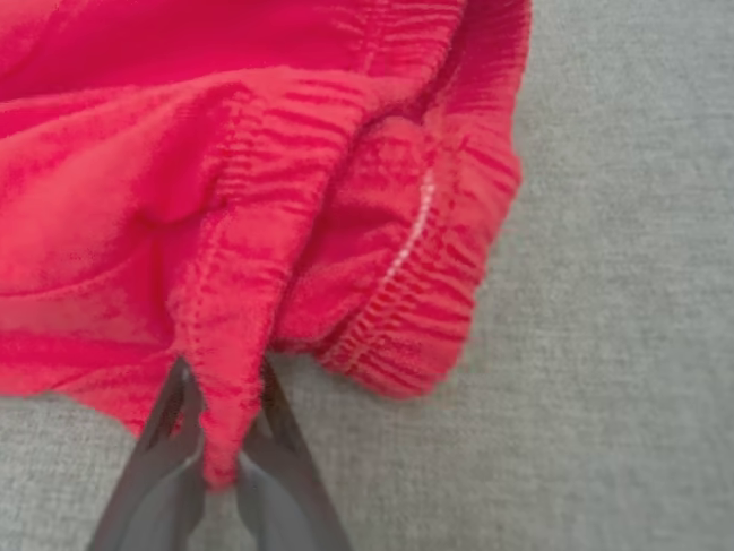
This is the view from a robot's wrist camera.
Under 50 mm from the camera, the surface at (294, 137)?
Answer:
no
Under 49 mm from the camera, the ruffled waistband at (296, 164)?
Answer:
no
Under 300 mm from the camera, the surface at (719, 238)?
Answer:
yes
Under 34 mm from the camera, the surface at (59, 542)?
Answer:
no
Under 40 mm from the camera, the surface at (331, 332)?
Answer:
no
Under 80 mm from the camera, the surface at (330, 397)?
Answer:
no
